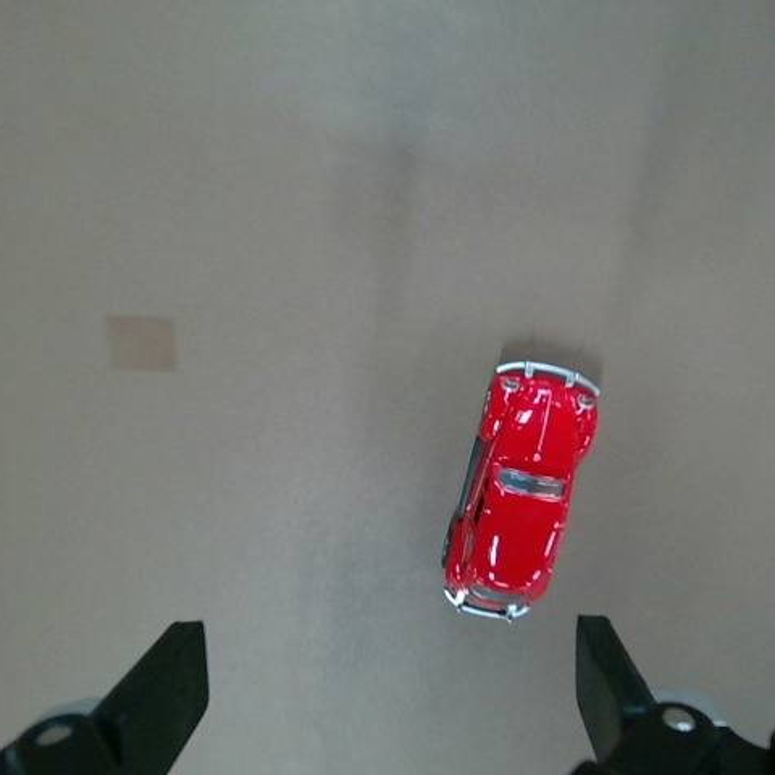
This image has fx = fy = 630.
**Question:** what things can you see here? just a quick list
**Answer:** red toy car, two black gripper fingers, tan square patch, grey surface

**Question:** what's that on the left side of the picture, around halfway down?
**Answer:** it's a small tan square patch on the grey surface.

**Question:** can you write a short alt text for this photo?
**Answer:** a red toy car seen from above on a plain grey surface, with two black gripper fingers at the bottom corners.

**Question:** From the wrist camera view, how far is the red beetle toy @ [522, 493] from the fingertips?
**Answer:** 9.9 centimetres

